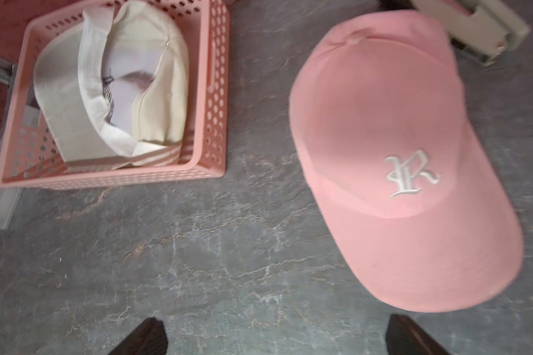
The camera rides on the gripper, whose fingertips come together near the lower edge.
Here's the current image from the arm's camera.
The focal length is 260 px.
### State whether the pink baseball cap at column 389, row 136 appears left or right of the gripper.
Right

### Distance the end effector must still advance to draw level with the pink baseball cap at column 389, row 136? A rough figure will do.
138 mm

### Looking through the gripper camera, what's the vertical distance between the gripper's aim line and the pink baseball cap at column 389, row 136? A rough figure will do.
Up by 26 mm

